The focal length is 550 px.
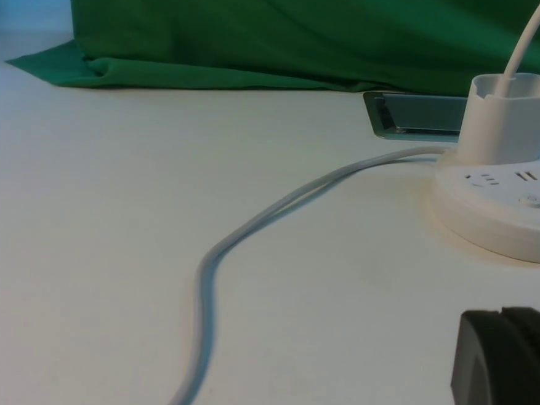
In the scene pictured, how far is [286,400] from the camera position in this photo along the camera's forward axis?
11.22 inches

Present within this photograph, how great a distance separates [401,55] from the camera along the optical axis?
623 mm

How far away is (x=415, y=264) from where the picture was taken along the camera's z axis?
380 mm

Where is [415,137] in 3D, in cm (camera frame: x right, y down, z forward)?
(14.4, -6.4, 54.5)

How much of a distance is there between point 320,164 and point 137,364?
258 millimetres

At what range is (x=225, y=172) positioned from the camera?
1.573 ft

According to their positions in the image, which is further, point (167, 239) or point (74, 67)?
point (74, 67)

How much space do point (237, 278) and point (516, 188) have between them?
8.49 inches

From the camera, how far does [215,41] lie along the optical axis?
0.629 meters

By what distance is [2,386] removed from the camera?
289 mm

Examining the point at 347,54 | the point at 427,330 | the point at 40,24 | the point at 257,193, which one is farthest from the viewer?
the point at 40,24

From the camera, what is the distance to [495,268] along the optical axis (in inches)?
14.88

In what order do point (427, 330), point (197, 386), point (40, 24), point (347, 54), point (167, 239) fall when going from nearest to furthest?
point (197, 386)
point (427, 330)
point (167, 239)
point (347, 54)
point (40, 24)

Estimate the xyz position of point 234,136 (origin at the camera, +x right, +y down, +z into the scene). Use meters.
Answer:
(-0.034, -0.063, 0.536)

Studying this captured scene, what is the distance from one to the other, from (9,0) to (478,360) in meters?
0.992

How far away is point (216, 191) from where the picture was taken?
1.484 feet

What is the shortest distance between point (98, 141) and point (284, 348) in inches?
11.67

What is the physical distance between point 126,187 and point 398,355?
256 millimetres

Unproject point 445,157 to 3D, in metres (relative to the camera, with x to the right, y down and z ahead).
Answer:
(0.145, -0.037, 0.455)

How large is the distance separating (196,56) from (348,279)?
374 millimetres

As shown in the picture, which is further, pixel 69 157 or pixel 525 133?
pixel 69 157

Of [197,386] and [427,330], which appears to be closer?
[197,386]

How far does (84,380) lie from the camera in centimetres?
29.4
